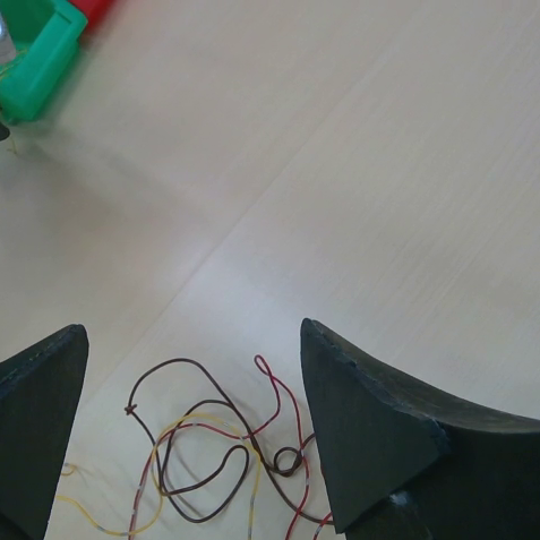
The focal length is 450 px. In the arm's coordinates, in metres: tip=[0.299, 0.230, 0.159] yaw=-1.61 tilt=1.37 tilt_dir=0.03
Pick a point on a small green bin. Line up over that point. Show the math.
Small green bin: at (45, 27)
Going straight down, the gripper lands at: (277, 407)
Error right in the image: about -0.178 m
Error up in the image: about 0.352 m
Image right, in the arm's axes = (cos(yaw), sin(yaw)) = (cos(-1.61), sin(-1.61)) = (-0.039, -0.999)
Image up, in the arm's axes = (-sin(yaw), cos(yaw)) = (0.999, -0.039)
Move = error right * image right + error up * image up = -0.178 * (-0.039, -0.999) + 0.352 * (0.999, -0.039) = (0.359, 0.164) m
New position = tip + move = (0.299, 0.230) + (0.359, 0.164) = (0.658, 0.394) m
Length of the move = sqrt(0.359^2 + 0.164^2) = 0.395 m
Lined up before the move (within 0.02 m)? 0.395 >= 0.02, so no
